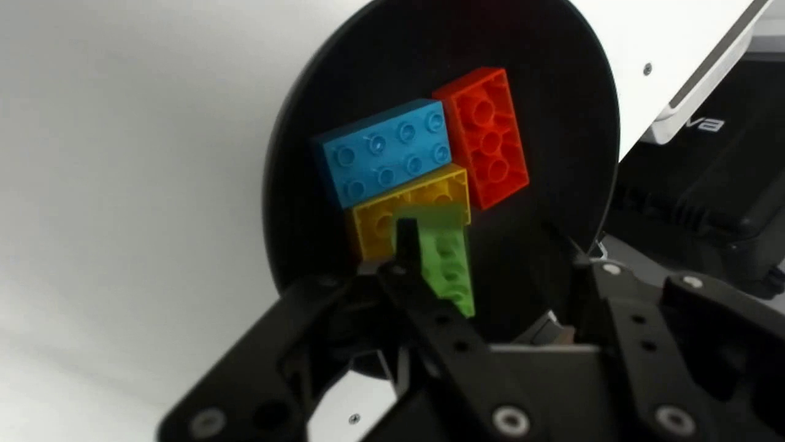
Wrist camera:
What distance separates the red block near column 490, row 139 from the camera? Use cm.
19.8 cm
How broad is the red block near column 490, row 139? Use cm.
3.1 cm
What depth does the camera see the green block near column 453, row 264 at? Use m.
0.169 m
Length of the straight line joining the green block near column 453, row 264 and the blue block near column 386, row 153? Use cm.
5.1 cm
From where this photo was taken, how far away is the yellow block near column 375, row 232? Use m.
0.184 m
